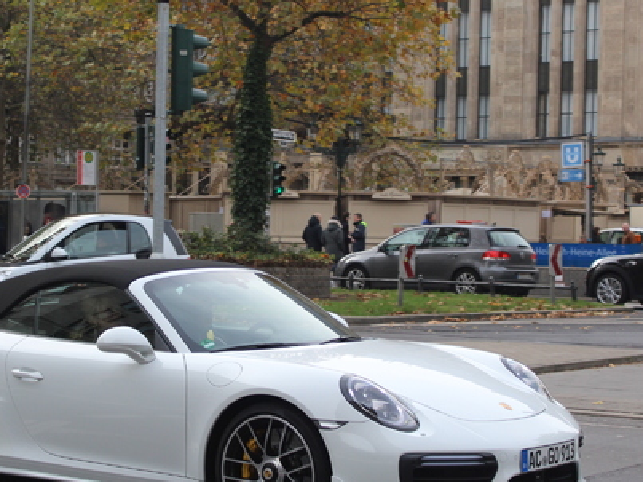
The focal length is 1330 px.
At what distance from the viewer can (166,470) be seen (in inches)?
251

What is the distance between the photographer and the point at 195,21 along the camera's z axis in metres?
27.4

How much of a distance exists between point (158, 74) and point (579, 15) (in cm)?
5759

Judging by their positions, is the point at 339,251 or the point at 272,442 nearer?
the point at 272,442

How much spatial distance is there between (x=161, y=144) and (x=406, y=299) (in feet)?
43.9

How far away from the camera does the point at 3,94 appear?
148 feet

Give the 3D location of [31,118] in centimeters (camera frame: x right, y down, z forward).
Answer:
(-1038, -437, 4724)

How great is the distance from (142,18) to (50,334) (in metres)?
21.3

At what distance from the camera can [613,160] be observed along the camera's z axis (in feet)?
214

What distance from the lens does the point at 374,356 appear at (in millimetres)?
6547

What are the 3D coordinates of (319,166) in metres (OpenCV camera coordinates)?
(-0.06, -2.68, 48.17)

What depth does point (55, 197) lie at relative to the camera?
40.9 meters

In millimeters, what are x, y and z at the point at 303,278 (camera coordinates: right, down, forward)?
(-331, 705, 25054)

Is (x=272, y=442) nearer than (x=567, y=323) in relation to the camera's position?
Yes

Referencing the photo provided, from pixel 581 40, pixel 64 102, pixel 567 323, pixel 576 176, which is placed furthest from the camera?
pixel 581 40

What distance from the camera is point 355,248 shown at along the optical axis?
3551 centimetres

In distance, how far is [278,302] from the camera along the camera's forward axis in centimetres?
720

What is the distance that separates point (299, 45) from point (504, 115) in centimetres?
4134

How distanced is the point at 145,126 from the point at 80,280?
27.4 ft

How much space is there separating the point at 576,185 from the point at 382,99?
24.4 meters

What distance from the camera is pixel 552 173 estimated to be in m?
55.7

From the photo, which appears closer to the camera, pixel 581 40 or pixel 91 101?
pixel 91 101

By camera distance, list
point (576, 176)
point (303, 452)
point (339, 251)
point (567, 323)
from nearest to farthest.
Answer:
point (303, 452) < point (567, 323) < point (339, 251) < point (576, 176)
